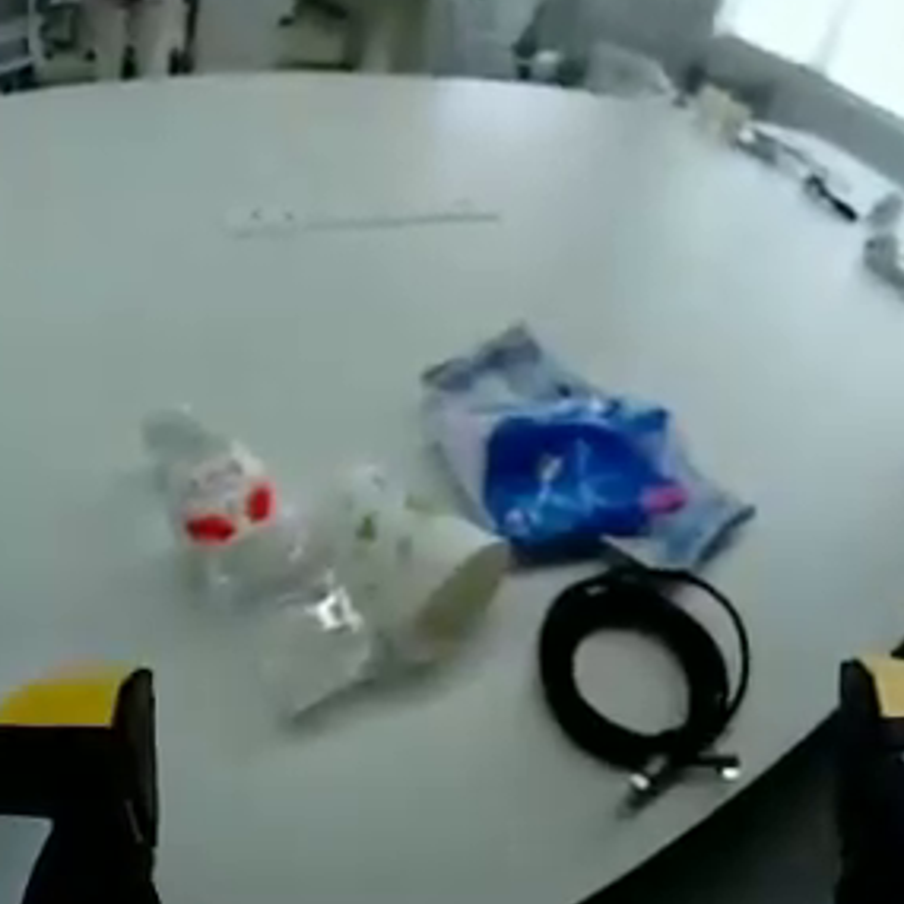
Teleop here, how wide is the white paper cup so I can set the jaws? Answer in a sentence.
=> I'd say 3 inches.
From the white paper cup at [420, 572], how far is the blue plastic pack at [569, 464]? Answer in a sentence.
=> It comes to 6 inches.
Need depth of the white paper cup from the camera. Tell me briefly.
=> About 11 inches from the camera.
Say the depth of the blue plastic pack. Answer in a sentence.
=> That's 15 inches.
